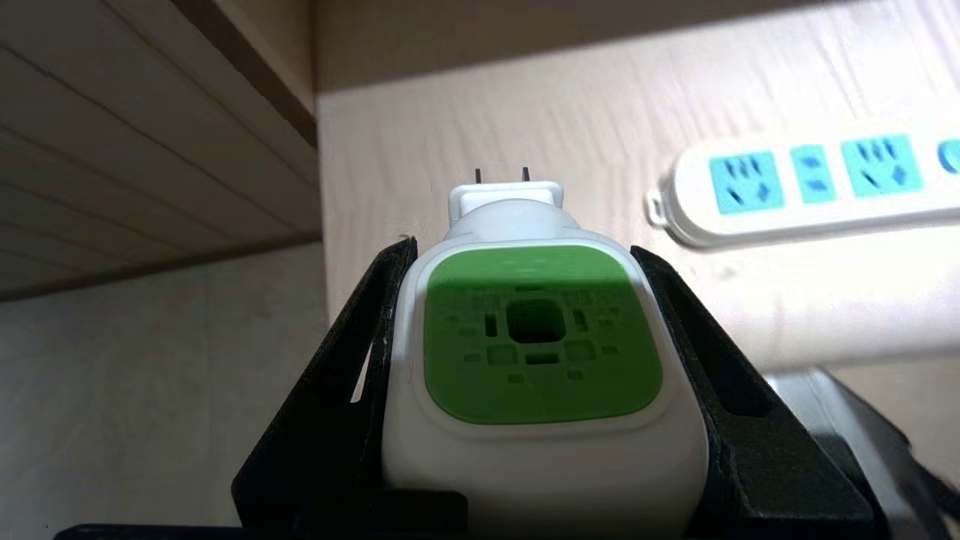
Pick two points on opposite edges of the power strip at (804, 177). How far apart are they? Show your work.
Real span ≈ 5.1 cm
Opposite edges: (800, 135), (810, 233)
Span in pixels = √((810 − 800)² + (233 − 135)²) = 99 px
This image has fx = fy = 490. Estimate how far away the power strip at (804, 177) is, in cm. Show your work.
Depth = focal length × real span / span in pixels = 490 × 5.1 / 99 = 25.2 cm
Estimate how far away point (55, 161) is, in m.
0.639
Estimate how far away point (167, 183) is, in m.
0.740
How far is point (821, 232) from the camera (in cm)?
25.9
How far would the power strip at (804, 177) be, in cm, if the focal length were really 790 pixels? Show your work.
Depth = focal length × real span / span in pixels = 790 × 5.1 / 99 = 40.7 cm
